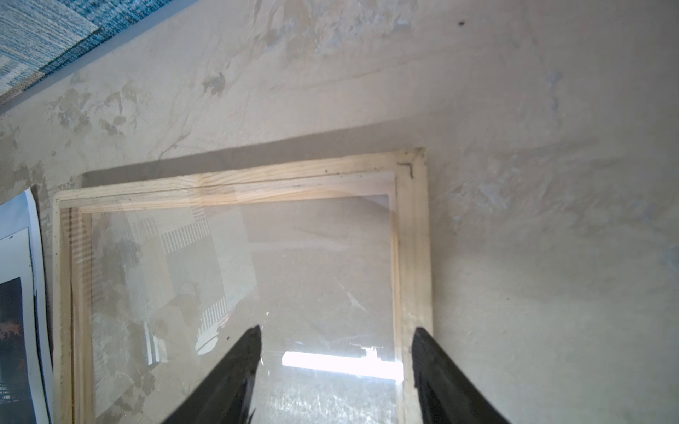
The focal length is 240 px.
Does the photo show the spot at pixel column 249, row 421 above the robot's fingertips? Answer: no
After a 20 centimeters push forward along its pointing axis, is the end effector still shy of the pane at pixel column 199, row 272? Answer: no
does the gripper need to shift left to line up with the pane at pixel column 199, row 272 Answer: yes
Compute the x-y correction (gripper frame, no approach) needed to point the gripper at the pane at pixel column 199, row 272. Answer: 10.5 centimeters to the left and 3.9 centimeters down
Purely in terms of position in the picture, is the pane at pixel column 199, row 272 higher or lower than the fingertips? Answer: higher
